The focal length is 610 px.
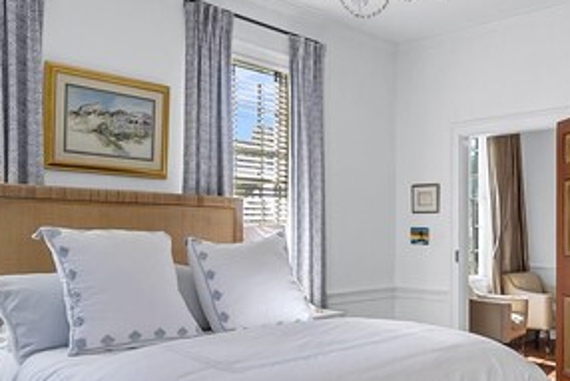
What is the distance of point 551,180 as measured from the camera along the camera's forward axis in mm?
6810

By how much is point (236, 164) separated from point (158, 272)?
1.66 m

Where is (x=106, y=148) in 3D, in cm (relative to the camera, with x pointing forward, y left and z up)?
(376, 99, 23)

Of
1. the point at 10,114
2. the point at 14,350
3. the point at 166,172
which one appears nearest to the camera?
the point at 14,350

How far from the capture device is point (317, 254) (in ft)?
15.2

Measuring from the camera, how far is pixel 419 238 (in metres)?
5.18

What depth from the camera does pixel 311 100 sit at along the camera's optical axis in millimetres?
4736

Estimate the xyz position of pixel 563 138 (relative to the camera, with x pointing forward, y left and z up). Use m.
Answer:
(4.23, -2.04, 0.38)

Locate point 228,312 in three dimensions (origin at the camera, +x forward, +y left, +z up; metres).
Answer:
(3.04, 0.26, -0.60)

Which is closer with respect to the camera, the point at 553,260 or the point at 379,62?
the point at 379,62

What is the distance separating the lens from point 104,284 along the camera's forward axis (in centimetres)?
273

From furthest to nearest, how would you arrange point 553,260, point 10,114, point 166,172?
point 553,260 → point 166,172 → point 10,114

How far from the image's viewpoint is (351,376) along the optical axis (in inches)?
77.4

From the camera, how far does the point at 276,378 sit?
1.94 metres

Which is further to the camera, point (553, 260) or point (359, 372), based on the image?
point (553, 260)

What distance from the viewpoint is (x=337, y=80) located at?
5.05m

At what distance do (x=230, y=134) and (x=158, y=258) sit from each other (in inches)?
57.2

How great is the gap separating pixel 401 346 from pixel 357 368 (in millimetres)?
382

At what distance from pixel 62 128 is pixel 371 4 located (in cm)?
237

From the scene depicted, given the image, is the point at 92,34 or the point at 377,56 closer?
the point at 92,34

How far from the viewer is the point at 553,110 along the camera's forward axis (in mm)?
4328

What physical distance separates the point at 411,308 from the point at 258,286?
96.7 inches

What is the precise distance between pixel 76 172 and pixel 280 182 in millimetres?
1504
